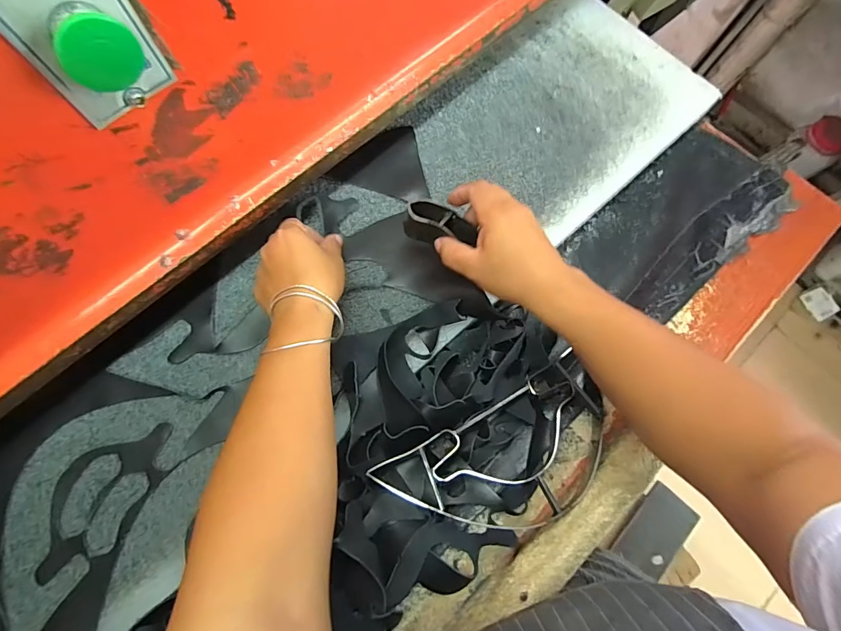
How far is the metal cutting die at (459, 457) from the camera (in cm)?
39.7
